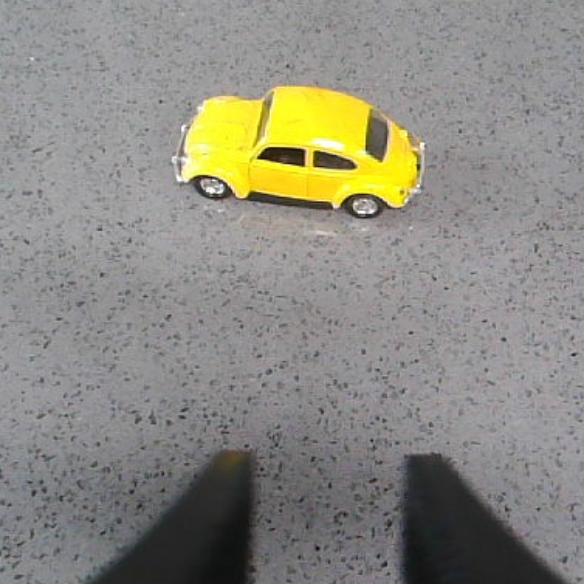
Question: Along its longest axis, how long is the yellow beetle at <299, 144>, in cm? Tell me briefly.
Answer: I'd put the yellow beetle at <299, 144> at 10.8 cm.

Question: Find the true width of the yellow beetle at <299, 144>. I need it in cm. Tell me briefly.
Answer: About 4.9 cm across.

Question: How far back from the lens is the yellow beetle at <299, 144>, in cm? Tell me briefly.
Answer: It's about 31.9 cm away.

